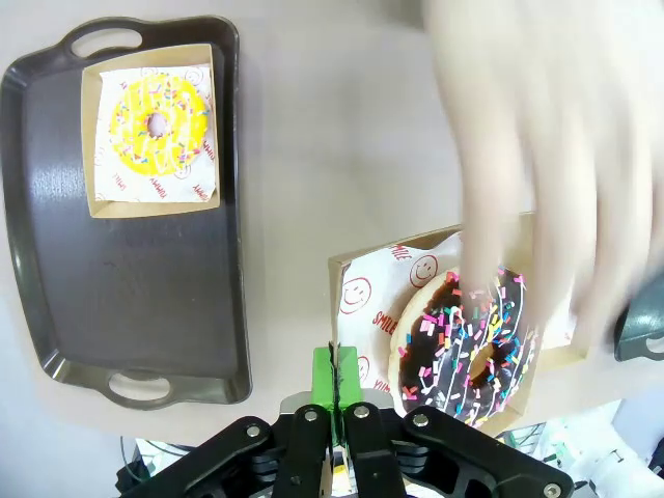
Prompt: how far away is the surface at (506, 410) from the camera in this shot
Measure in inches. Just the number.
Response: 7.9

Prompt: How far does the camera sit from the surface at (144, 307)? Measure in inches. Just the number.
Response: 14.5

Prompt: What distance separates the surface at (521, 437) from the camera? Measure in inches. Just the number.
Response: 25.1

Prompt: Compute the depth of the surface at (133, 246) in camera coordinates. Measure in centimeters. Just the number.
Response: 34.8

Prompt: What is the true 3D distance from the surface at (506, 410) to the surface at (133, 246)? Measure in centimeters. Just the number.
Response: 36.0

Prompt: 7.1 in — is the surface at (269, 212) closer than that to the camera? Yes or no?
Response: No

